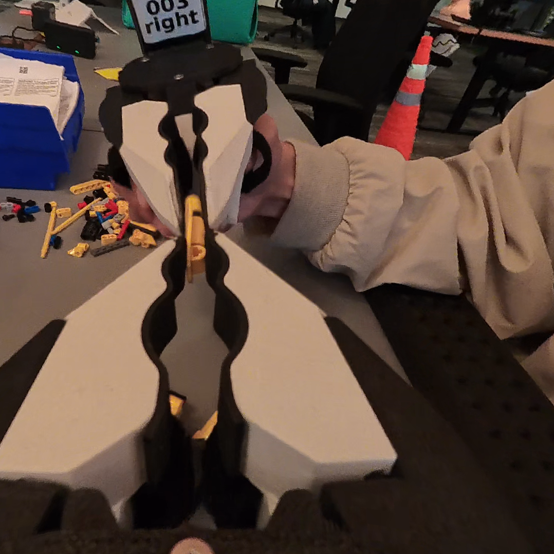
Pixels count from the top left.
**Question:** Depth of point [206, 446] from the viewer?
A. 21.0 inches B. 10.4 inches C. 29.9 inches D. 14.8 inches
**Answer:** B

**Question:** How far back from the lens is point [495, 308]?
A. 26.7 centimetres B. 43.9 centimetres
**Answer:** B

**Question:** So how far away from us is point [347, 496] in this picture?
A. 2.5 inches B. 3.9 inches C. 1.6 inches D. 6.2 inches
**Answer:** A

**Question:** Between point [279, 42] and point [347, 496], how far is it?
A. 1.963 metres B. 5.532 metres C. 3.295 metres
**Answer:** B

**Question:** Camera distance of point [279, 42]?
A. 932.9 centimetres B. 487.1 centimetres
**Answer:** B

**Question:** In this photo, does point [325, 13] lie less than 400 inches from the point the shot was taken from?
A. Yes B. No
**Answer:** A

